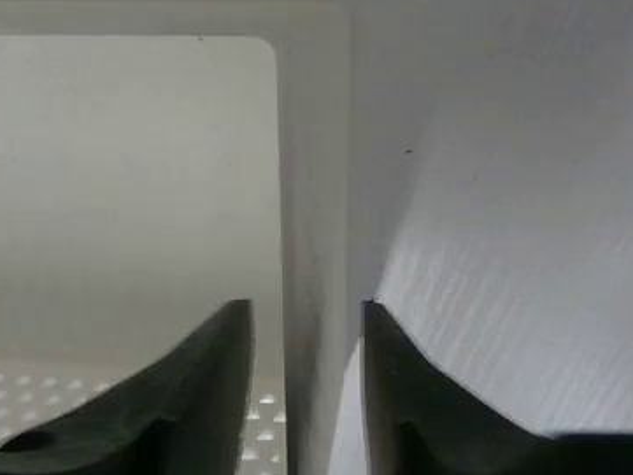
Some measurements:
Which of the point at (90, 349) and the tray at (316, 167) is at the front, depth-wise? tray at (316, 167)
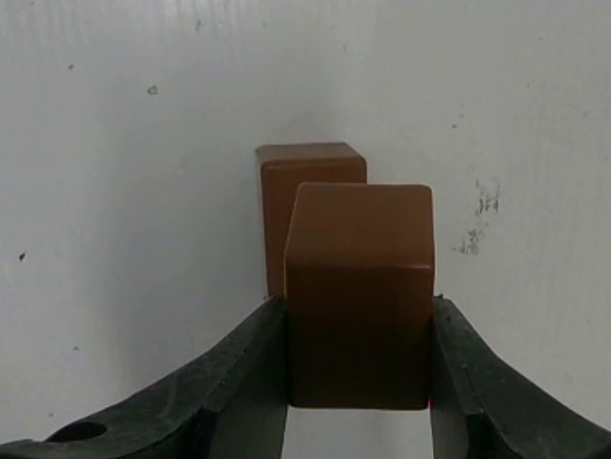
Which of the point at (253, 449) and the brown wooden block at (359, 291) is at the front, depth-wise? point at (253, 449)
